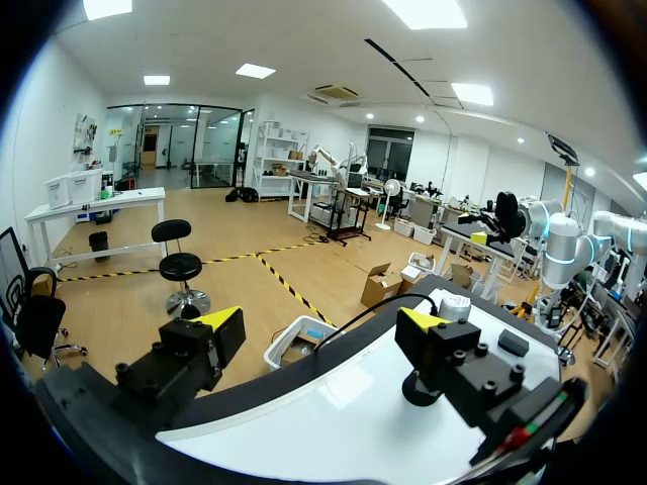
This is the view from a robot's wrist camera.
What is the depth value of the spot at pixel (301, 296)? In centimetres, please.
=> 176.5
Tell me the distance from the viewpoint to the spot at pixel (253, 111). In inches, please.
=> 186.3
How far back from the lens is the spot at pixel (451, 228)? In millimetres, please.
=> 1557
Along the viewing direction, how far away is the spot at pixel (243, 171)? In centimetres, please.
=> 527.1
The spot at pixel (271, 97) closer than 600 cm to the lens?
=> yep
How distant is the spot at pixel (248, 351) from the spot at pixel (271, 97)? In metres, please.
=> 5.181
